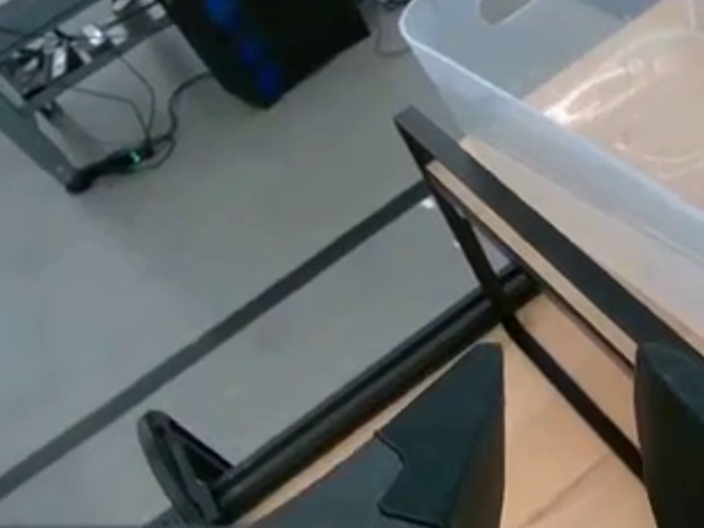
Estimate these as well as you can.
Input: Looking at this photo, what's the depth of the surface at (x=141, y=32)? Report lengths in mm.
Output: 2670
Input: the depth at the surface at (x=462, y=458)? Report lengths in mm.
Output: 70
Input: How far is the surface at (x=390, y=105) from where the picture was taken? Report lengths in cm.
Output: 219.6
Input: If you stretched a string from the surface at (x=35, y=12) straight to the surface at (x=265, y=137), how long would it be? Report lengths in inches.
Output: 29.9
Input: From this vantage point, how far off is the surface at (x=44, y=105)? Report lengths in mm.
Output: 2839
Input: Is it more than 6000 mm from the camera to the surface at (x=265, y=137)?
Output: no
